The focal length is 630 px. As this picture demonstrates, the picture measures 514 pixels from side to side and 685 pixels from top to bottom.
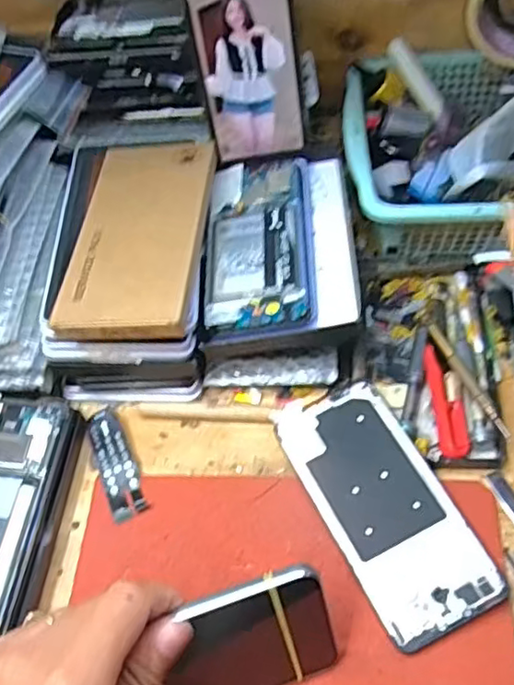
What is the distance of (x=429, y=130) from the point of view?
51.1cm

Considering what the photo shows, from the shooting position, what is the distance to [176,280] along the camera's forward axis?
39.1 centimetres

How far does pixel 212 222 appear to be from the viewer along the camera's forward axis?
46.2 centimetres

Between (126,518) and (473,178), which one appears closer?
(126,518)

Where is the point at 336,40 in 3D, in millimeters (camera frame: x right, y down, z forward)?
(65, -244, 531)

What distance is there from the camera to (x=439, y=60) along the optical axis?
53.7 cm

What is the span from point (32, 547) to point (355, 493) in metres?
0.199

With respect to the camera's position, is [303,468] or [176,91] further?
[176,91]

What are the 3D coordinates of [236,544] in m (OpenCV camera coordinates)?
(-0.013, 0.124, 0.378)

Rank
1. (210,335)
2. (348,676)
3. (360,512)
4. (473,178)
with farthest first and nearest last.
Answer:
(473,178) > (210,335) > (360,512) > (348,676)

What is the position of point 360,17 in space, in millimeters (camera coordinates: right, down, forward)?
(82, -255, 515)

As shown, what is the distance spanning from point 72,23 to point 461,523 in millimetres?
430

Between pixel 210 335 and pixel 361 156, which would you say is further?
pixel 361 156

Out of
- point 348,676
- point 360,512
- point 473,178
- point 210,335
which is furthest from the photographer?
point 473,178

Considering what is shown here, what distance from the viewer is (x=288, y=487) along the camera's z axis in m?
0.395

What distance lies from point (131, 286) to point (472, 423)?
0.768 ft

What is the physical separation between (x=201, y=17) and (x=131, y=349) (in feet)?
0.746

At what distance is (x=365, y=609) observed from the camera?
0.345 metres

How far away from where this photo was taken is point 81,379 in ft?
1.440

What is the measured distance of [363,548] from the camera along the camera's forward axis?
360 millimetres

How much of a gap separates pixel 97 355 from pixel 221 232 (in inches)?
4.86

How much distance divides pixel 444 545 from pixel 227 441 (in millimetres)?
157

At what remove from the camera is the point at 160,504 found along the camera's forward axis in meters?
0.399
